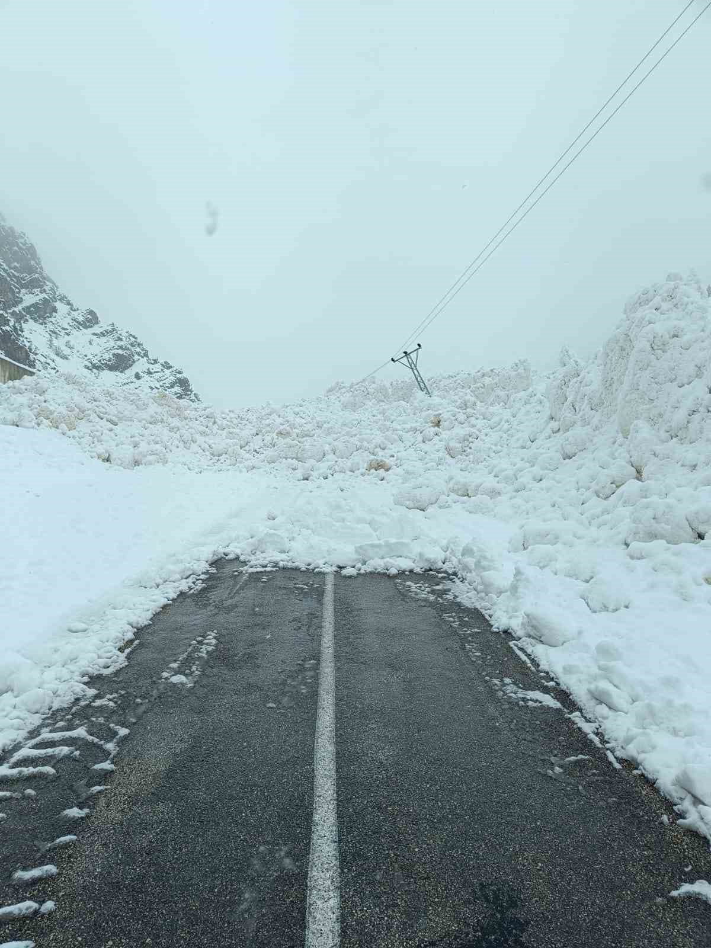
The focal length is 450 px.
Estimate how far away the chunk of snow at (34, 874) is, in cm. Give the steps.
Opposite edges: (10, 879), (57, 870)
True span ≈ 26.5 cm
Span in the image = √((57 - 10)² + (879 - 870)²) = 48 px
Depth = focal length · true span / span in the image = 450 · 26.5 / 48 = 248.4 cm
